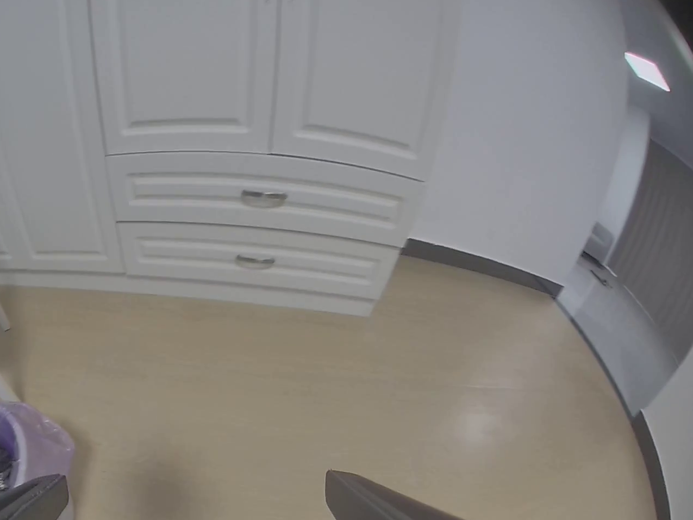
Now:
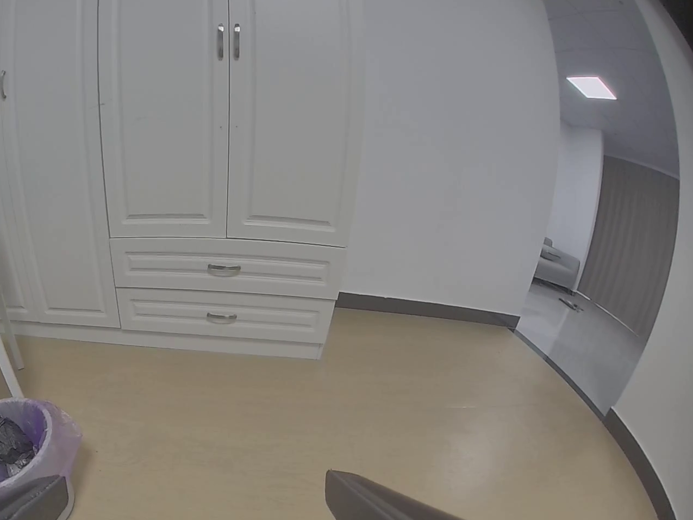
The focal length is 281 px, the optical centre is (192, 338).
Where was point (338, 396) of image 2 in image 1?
[393, 368]
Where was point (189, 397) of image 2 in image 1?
[215, 366]
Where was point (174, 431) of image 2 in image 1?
[197, 415]
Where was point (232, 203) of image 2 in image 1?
[279, 105]
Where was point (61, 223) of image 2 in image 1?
[41, 141]
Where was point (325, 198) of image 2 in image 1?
[406, 113]
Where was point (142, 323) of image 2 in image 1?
[152, 267]
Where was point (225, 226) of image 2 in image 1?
[269, 137]
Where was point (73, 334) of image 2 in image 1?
[69, 282]
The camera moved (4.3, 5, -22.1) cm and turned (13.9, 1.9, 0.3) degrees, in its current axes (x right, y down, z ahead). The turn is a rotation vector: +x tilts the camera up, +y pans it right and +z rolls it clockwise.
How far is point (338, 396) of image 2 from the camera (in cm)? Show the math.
In image 1: (393, 368)
Lens distortion: too large to triangulate
Depth by eye ≈ 88.0 cm
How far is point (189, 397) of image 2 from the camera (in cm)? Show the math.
In image 1: (215, 366)
Lens distortion: small
With the camera's turn undone = (215, 366) rotated by (-13.9, -1.9, -0.3) degrees = (207, 438)
Disparity in y = 438 - 397 = 41 px
Pixels from centre = 438 - 338 = 100 px
Depth = (focal length × move down - pixels from centre × move ahead) / disparity = (281 × 5 - 100 × (-22.1)) / 41 = (1405 - (-2210)) / 41 = 3615 / 41 = 88.2 cm
